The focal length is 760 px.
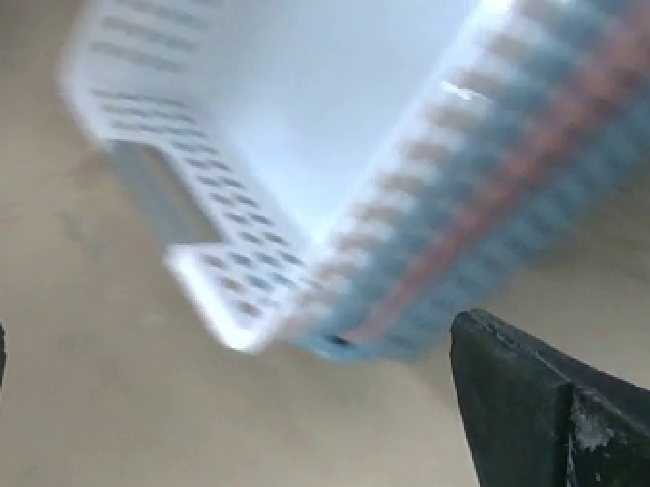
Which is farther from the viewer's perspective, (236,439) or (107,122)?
(236,439)

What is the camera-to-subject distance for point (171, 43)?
1.382 ft

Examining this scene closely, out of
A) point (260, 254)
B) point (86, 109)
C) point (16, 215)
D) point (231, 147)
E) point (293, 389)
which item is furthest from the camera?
point (16, 215)

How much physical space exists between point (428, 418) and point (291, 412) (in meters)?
0.085

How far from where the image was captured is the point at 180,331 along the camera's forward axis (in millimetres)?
515

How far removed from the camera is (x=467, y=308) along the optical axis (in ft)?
1.377

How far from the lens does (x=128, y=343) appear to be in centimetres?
53.1

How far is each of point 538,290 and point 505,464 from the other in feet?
0.991

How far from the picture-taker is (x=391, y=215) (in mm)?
287

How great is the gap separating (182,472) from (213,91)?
242 millimetres

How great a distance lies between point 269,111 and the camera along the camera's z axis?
0.416 metres

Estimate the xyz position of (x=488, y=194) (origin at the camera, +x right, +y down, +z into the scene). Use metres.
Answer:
(0.065, -0.020, 0.320)

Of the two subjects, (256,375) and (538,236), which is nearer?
(538,236)

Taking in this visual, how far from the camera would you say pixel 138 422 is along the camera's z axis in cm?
51.0

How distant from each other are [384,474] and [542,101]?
230 millimetres

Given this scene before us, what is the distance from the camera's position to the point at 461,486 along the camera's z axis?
40.5 cm

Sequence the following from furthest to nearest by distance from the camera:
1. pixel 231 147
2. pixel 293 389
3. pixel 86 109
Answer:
pixel 293 389 → pixel 231 147 → pixel 86 109

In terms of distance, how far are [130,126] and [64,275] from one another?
0.766 ft

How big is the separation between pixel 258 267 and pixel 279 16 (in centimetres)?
14.9

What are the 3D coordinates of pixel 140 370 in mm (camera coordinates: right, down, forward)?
(-130, 89, 521)

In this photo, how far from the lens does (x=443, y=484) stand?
16.12 inches

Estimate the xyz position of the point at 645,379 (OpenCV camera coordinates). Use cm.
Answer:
(15.1, 6.5, 38.2)

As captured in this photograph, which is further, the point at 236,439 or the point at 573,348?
the point at 236,439
